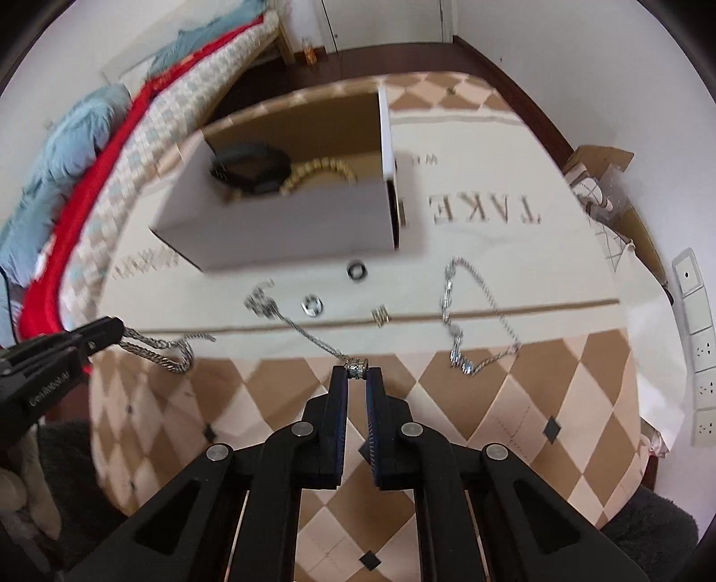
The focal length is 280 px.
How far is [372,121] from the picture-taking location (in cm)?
20.4

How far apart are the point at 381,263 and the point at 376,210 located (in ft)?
0.159

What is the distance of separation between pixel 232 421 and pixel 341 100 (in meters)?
0.266

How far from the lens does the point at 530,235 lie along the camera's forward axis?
0.182 metres

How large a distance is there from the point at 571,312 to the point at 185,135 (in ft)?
2.548

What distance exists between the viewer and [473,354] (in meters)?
0.162

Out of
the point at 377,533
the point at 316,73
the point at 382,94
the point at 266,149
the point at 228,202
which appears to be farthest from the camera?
the point at 316,73

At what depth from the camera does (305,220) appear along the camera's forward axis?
163 millimetres

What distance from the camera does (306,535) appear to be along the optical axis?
0.136m

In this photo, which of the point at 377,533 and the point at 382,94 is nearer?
the point at 377,533

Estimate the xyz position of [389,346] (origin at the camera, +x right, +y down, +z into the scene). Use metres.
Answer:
(0.021, 0.027, 0.174)

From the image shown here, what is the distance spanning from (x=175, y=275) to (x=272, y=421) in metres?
0.177

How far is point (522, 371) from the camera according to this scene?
0.152 m

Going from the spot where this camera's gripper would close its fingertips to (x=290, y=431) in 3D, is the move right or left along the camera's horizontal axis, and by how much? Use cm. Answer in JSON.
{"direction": "left", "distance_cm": 2.0}

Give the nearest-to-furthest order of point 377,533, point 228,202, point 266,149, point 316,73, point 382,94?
point 377,533 → point 382,94 → point 266,149 → point 228,202 → point 316,73

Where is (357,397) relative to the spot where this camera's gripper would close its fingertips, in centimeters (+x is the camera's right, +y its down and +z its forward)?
(0.0, 2.2, 3.8)

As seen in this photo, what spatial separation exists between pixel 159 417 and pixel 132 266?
0.196 meters

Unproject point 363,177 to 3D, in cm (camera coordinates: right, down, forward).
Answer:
(0.6, -11.2, 22.7)

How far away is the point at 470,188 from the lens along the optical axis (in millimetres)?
206

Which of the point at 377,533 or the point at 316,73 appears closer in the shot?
the point at 377,533

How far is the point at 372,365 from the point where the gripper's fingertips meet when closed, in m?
0.043

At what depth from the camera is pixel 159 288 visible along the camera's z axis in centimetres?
23.3

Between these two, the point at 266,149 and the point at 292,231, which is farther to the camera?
the point at 266,149

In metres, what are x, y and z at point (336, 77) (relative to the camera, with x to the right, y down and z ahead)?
(-0.112, -1.279, 1.164)

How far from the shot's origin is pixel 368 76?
1.108m

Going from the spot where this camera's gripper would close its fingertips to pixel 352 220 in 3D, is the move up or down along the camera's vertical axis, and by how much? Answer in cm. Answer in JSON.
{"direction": "up", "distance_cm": 8.8}

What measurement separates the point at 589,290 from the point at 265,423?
260 mm
